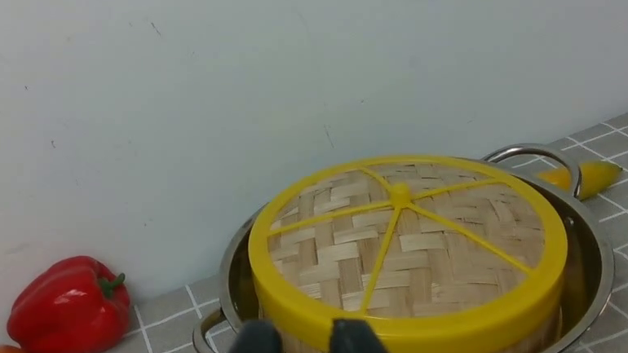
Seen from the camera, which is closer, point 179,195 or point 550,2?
point 179,195

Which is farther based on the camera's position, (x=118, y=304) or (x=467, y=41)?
(x=467, y=41)

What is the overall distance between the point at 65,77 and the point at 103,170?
0.083m

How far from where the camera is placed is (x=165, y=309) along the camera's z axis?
2.066 ft

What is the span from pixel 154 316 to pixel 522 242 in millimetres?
313

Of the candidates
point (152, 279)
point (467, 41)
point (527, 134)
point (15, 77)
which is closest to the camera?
point (15, 77)

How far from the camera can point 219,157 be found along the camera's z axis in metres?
0.634

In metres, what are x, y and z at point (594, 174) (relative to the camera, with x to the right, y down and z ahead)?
(0.254, -0.001, 0.681)

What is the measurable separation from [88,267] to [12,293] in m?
0.073

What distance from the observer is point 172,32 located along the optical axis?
0.574 m

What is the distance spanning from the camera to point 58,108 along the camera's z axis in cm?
55.5

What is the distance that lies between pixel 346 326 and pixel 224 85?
0.515 metres

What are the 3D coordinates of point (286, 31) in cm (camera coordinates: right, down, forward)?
(-2.3, -12.1, 61.7)

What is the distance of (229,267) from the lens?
1.794 ft

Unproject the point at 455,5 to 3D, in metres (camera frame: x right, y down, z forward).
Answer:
(0.129, -0.156, 0.682)

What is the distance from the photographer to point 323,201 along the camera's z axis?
54.6 centimetres

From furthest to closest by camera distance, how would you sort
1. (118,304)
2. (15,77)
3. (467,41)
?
(467,41)
(118,304)
(15,77)

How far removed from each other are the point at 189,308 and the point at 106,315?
0.079 metres

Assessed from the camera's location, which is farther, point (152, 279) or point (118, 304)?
point (152, 279)

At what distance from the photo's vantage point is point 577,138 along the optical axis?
795 mm

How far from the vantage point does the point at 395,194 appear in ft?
1.683

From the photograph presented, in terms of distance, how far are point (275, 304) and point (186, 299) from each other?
0.615 ft

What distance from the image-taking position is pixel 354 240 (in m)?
0.496
